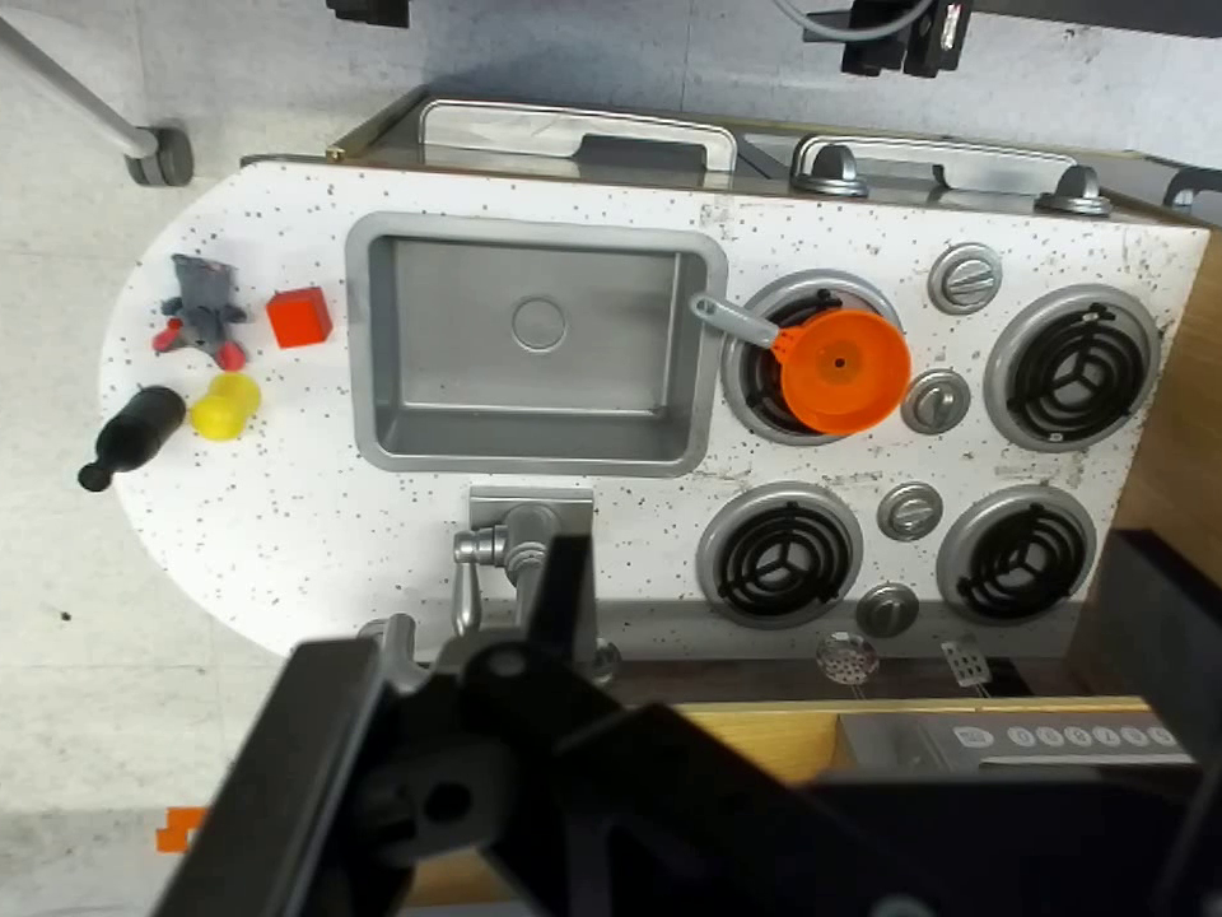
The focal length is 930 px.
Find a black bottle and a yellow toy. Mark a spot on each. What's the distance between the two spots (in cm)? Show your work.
Black bottle: at (138, 431), depth ~ 58.5 cm
Yellow toy: at (225, 408), depth ~ 60.7 cm
Difference across the image ~ 4.7 cm
Depth difference = 60.7 - 58.5 = 2.2 cm
Straight-line distance = sqrt(difference across the image**2 + depth difference**2) = sqrt(4.7**2 + 2.2**2) = 5.2 cm
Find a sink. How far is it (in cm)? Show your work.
Location: (535, 462)
Opposite edges: (349, 340), (718, 351)
Apparent size = sqrt((718 - 349)**2 + (351 - 340)**2) = 369 px
True size ~ 25.0 cm
Depth = focal length * true size / apparent size = 930 * 25.0 / 369 = 63.0 cm
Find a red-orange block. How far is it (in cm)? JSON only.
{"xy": [301, 317], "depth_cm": 58.3}
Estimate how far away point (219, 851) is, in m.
0.08
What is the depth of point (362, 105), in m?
1.06
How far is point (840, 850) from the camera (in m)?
0.07
